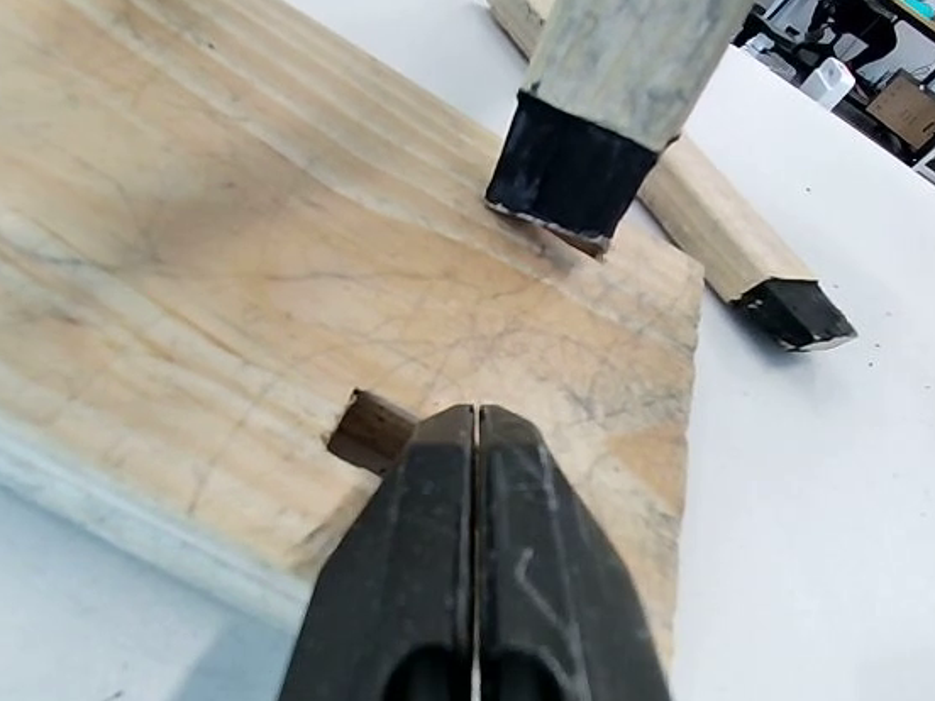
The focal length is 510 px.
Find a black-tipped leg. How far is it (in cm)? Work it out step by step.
Location: (614, 77)
Edge pixels: (550, 15), (697, 99)
Size in the image = sqrt((697 - 550)**2 + (99 - 15)**2) = 169 px
Physical size ~ 4.5 cm
Distance from the camera = focal length * physical size / size in the image = 510 * 4.5 / 169 = 13.6 cm
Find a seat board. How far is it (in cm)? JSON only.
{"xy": [209, 214], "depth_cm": 10.7}
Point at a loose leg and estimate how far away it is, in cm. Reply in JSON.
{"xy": [734, 237], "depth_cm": 21.1}
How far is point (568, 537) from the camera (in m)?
0.064
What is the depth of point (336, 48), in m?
0.166
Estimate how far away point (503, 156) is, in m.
0.140
